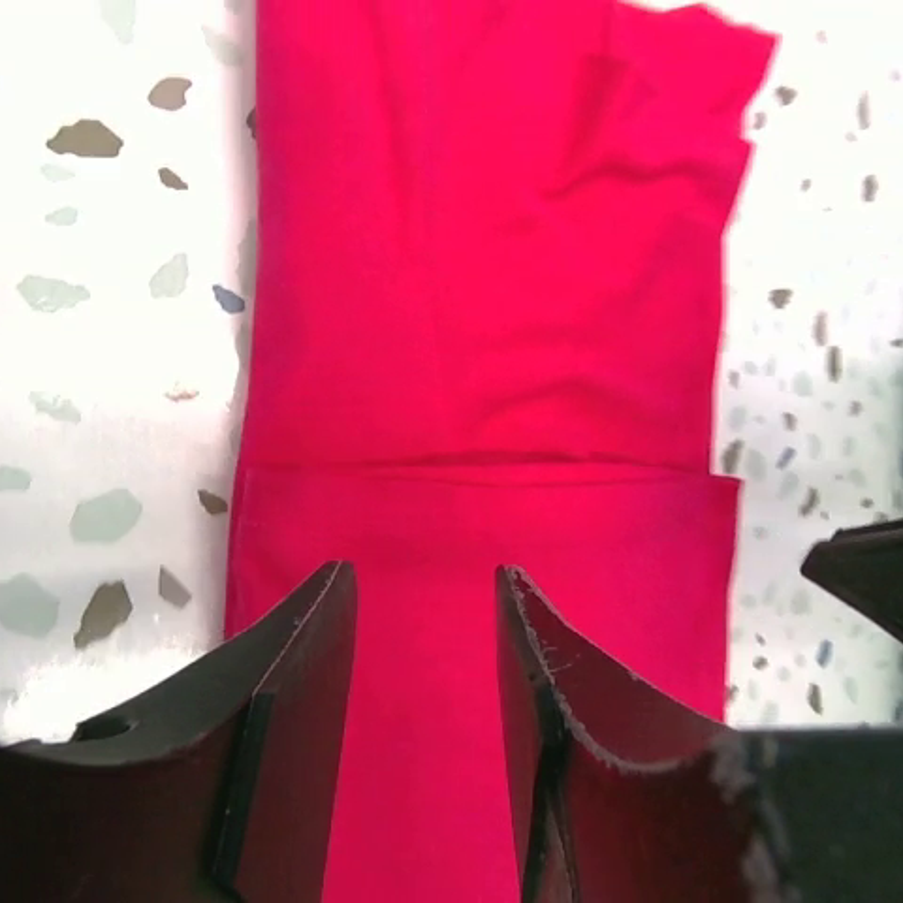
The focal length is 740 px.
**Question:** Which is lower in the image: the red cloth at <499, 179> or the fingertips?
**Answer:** The fingertips.

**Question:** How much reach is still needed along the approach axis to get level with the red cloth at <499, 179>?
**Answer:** 0.178 meters.

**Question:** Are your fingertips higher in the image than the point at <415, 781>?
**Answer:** Yes.

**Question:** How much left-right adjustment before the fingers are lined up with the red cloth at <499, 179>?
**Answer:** Right by 0.023 meters.

